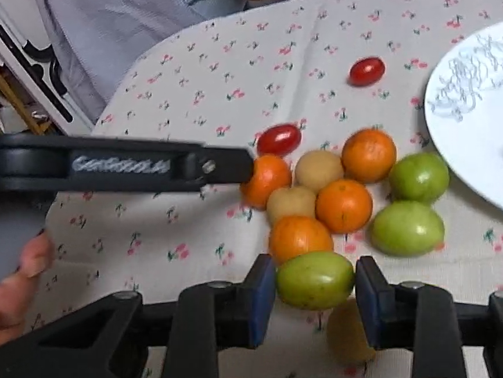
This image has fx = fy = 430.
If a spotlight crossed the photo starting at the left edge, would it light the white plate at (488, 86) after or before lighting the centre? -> After
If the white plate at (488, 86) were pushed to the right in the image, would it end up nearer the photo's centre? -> No
